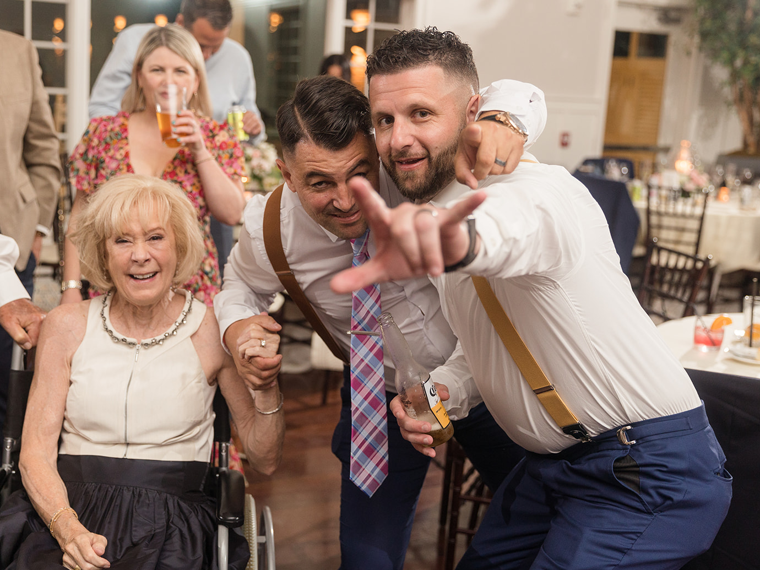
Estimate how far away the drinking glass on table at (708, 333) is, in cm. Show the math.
Edge pixels: (701, 316), (701, 351)
Actual size: about 11.5 cm
Size in the image = 351 - 316 = 35 px
Focal length: about 730 px
Distance = focal length * actual size / size in the image = 730 * 11.5 / 35 = 239.9 cm
